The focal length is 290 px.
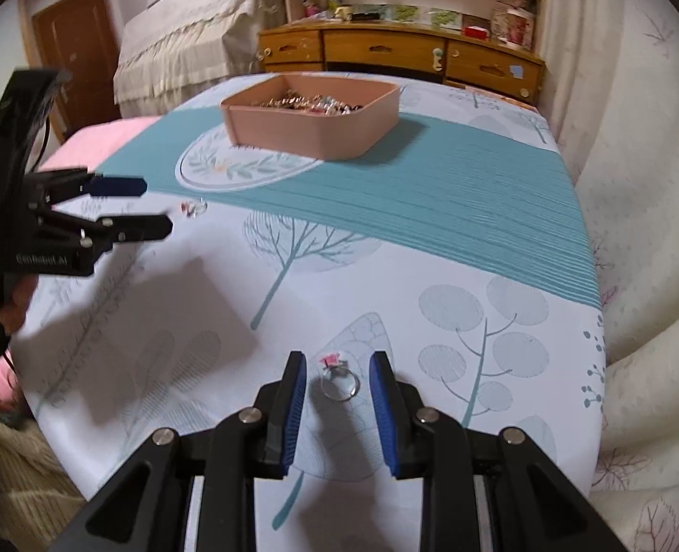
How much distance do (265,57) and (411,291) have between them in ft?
4.639

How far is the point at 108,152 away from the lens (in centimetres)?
71.5

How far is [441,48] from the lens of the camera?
743 mm

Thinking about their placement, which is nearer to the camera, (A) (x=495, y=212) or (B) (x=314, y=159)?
(A) (x=495, y=212)

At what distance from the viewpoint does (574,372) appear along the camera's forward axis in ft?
0.390

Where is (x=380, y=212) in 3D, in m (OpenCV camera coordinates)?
(0.029, -0.045, 0.202)

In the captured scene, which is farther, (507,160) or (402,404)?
(507,160)

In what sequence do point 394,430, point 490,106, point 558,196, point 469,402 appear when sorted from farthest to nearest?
point 490,106, point 558,196, point 469,402, point 394,430

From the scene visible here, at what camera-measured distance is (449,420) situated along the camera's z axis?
0.243 feet

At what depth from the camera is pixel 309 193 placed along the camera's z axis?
0.725 feet

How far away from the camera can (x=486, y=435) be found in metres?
0.070

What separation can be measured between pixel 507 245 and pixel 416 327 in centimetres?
9.6

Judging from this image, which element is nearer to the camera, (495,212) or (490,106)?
(495,212)

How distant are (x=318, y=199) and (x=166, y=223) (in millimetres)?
113

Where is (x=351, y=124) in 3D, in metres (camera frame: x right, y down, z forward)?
(0.011, -0.128, 0.222)

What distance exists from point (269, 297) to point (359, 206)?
94 millimetres

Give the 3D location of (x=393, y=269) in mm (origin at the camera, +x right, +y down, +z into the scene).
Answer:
(32, -4, 171)

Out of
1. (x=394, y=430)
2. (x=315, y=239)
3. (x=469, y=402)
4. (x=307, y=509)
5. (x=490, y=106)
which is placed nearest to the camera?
(x=394, y=430)

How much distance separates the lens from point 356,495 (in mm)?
99

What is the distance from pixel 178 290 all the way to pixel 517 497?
201 mm

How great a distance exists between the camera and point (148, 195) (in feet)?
0.822

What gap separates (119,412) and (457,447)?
0.175 metres

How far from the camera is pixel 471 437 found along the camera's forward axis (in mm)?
70
